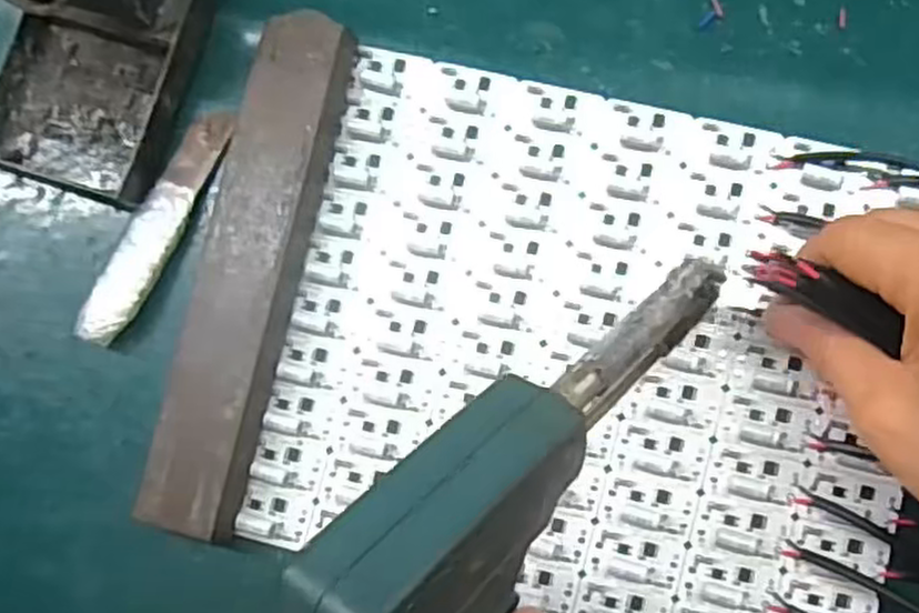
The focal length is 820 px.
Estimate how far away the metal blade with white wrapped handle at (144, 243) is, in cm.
32.3
